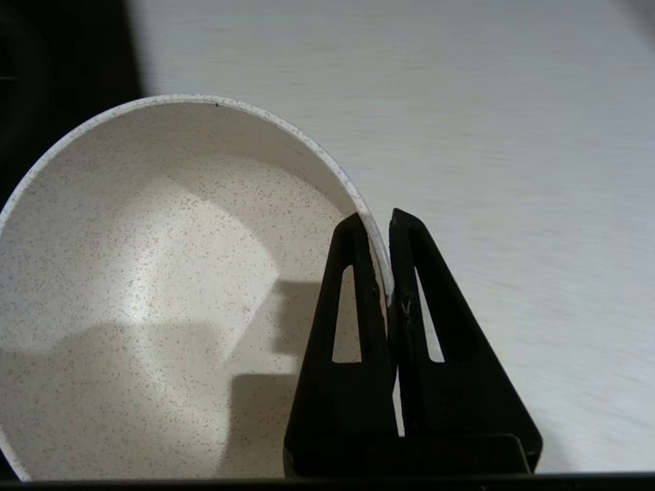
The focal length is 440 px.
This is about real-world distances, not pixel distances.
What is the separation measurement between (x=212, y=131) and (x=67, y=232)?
6.8 centimetres

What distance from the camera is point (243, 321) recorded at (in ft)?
0.609

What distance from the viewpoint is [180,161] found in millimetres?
171

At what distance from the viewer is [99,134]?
15.4cm

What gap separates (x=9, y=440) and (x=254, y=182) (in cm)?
11.7

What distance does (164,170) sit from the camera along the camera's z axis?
0.173m

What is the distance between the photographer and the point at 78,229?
0.171 m

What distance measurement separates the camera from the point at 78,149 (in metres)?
0.155

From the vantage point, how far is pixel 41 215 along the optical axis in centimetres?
16.1

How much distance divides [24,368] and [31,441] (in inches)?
1.00

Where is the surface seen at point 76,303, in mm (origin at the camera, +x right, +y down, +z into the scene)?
(-97, 22, 174)

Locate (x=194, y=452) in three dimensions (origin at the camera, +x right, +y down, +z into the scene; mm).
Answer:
(-50, 77, 165)

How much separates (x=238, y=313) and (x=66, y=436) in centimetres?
7.2

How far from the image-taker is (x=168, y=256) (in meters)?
0.188

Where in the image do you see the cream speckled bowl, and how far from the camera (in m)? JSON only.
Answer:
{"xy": [143, 294], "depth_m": 0.186}
